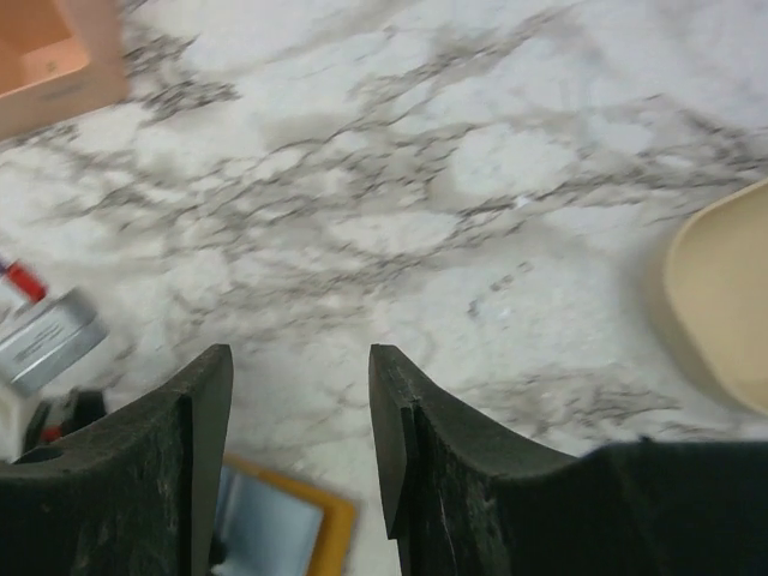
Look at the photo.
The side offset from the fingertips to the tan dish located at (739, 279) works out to twenty-two centimetres right.
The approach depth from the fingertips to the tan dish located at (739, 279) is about nine centimetres.
